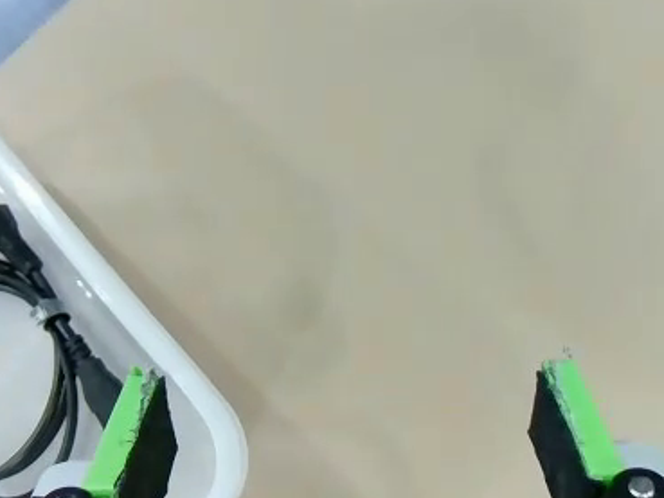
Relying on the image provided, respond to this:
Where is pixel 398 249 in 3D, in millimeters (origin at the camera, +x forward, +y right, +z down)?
(396, 40, 0)

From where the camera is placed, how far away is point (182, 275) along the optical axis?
398 mm

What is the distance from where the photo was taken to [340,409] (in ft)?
1.22

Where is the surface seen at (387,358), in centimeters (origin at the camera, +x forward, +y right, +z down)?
(37.9, 3.2, 6.5)

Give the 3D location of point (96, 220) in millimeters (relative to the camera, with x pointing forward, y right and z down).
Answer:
(411, -155, -18)

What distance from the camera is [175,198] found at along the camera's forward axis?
1.352 ft

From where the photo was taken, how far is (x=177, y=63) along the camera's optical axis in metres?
0.44

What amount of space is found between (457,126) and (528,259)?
9.9cm

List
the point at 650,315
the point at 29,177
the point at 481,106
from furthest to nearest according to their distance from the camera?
the point at 481,106 > the point at 650,315 > the point at 29,177

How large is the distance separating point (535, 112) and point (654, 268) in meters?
0.13

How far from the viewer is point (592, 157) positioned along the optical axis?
40.6cm

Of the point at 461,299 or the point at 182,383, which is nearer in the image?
the point at 182,383

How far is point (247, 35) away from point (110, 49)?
0.340ft

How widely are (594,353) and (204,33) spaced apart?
34.2cm

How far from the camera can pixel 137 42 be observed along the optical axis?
447mm

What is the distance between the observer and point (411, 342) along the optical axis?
381mm

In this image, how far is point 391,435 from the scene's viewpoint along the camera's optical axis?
36.6 cm

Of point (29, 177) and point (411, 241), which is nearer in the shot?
point (29, 177)

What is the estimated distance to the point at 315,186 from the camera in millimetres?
410

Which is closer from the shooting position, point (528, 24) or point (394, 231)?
point (394, 231)

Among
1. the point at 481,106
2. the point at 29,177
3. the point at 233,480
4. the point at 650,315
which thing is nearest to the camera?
the point at 233,480

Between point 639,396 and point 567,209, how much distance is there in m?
0.13

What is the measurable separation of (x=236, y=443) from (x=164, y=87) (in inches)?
10.54
